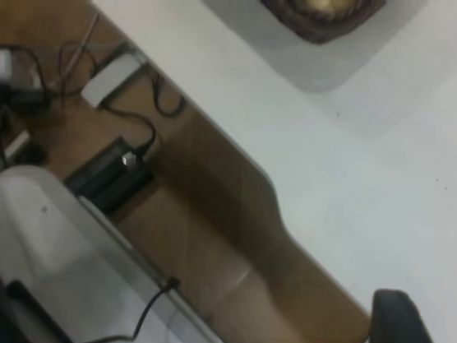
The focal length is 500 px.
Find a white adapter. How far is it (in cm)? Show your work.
Pixel: (111, 76)
Opposite edges: (104, 68), (120, 86)
Size in pixels = sqrt((120 - 104)**2 + (86 - 68)**2) = 24 px
True size ~ 6.9 cm
Distance = focal length * true size / size in pixels = 500 * 6.9 / 24 = 143.8 cm
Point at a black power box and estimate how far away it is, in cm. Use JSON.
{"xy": [111, 173], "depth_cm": 131.0}
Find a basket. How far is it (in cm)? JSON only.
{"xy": [306, 30], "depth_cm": 38.6}
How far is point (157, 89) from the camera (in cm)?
140.7
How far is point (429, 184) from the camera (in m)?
0.443
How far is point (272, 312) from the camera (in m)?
1.271
